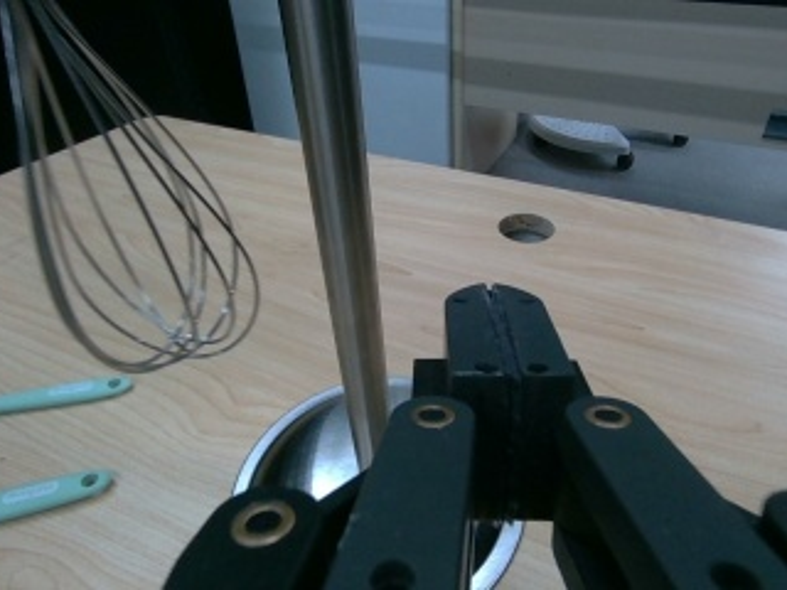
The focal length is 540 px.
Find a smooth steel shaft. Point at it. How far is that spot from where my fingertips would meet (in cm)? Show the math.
Where the fingertips would meet: pixel (485, 336), depth ≈ 11.2 cm
Smooth steel shaft: pixel (320, 99), depth ≈ 14.6 cm
Forward = object depth - fingertip depth = 14.6 - 11.2 = 3.4 cm
Right of the fingertips ≈ -4.2 cm
Down from the fingertips ≈ -6.2 cm
Total distance = sqrt(forward^2 + right^2 + down^2) = sqrt(3.4^2 + (-4.2)^2 + (-6.2)^2) = 8.2 cm
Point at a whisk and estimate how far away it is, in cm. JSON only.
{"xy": [151, 318], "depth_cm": 37.9}
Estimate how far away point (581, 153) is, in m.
1.975
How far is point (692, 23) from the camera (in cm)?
118.4
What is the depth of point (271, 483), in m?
0.268
